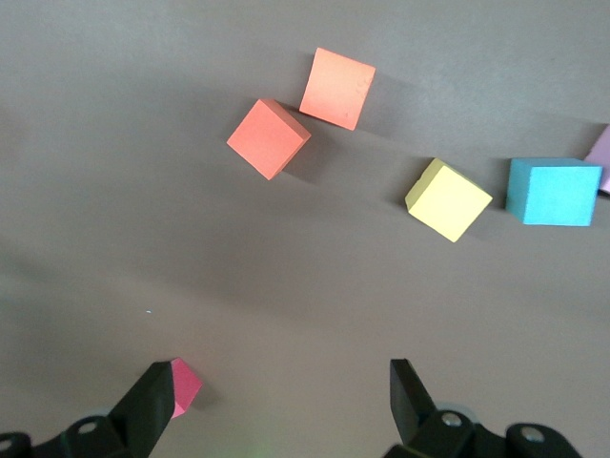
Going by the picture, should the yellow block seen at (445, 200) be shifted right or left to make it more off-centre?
Right.
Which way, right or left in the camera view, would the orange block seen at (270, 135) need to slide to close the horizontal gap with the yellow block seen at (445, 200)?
Right.
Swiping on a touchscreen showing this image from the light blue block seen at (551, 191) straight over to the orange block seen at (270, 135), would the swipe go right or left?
Left.
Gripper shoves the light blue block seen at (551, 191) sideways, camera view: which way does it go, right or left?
Right.
